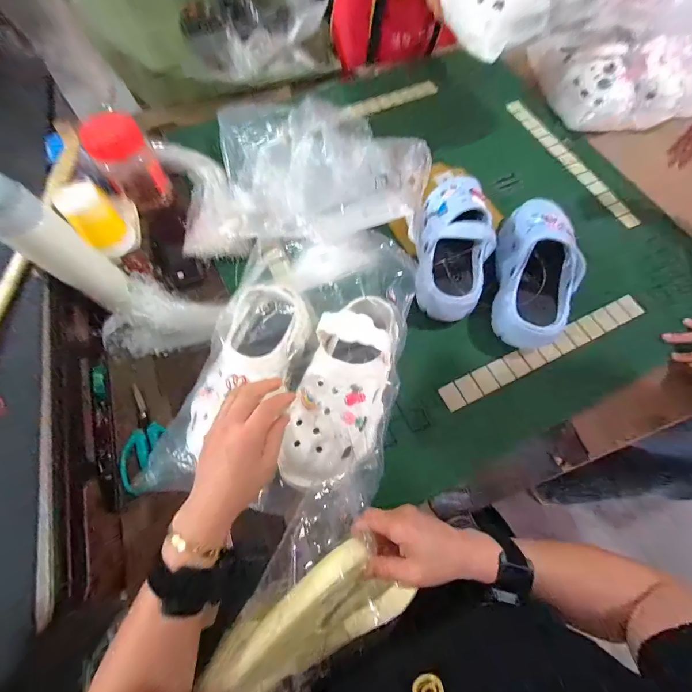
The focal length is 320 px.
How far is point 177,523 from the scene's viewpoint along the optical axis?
11.68 inches

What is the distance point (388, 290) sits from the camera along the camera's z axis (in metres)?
0.420

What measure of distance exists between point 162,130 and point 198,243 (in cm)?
34.8

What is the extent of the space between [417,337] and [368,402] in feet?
0.587

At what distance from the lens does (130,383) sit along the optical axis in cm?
48.3

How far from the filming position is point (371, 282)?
0.420 m

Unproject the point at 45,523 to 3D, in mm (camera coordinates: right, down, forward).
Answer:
(-308, 182, 330)

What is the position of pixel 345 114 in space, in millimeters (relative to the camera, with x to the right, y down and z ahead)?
(-1, -461, 640)

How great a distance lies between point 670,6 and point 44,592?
174.5 cm

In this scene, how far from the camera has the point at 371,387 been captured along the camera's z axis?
40.9 cm

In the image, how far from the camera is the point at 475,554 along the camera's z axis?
0.347 meters

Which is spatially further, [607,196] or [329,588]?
[607,196]

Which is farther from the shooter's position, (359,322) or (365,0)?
(365,0)

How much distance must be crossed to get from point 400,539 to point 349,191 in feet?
1.892

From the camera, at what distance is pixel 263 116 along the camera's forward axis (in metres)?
0.653

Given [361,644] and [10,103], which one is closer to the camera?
[361,644]

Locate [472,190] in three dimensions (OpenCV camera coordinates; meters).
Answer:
(0.214, -0.261, 0.541)

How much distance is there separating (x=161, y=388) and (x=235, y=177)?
401mm

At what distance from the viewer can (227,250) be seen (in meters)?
0.558

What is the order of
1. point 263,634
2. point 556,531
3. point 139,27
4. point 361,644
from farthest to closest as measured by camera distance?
point 556,531, point 139,27, point 361,644, point 263,634

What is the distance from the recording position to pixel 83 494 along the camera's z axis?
0.378m

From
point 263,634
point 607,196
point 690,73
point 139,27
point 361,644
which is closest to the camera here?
point 263,634

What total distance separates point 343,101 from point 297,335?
71.8 centimetres
